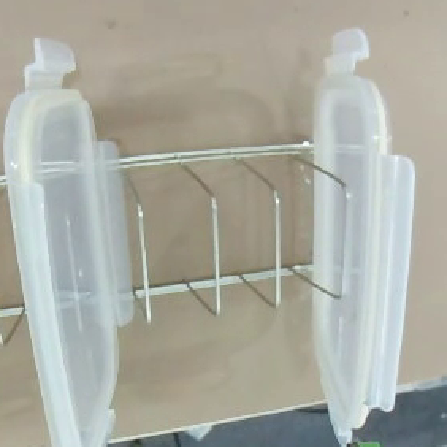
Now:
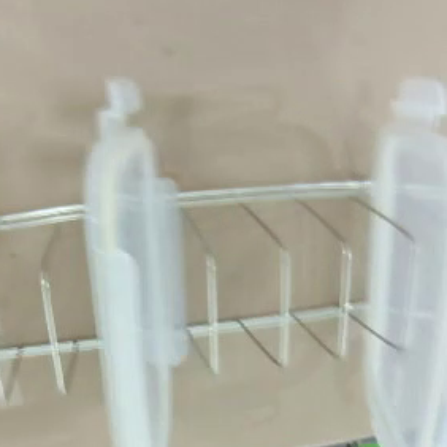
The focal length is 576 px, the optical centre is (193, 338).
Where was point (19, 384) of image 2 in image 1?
out of view
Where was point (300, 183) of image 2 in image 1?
[242, 145]
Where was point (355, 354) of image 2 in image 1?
[305, 313]
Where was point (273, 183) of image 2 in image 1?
[214, 146]
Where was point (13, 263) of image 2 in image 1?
out of view
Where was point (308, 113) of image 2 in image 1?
[247, 77]
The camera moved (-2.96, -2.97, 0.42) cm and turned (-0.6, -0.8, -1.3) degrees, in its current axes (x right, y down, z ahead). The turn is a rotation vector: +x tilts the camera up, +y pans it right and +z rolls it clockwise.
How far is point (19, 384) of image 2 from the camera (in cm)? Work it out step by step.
In image 1: out of view, so can't triangulate
Depth by eye ≈ 38.8 cm
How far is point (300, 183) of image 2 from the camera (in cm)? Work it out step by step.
In image 1: (242, 145)
Lens distortion: too large to triangulate
Depth by eye ≈ 36.5 cm
